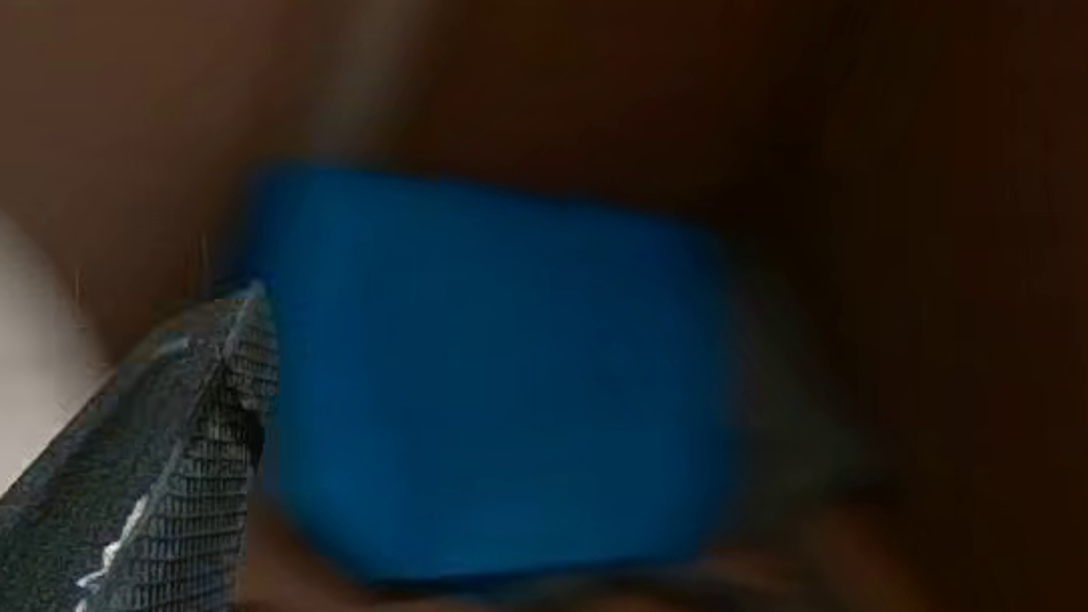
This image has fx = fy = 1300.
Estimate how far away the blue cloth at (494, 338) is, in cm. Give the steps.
Real size: about 22.9 cm
Endpoints: (468, 590), (510, 191)
Size in the image = sqrt((510 - 468)^2 + (590 - 191)^2) = 401 px
Distance = focal length * real size / size in the image = 1300 * 22.9 / 401 = 74.2 cm
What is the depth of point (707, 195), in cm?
89.9
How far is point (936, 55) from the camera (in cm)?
72.5
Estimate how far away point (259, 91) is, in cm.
73.4
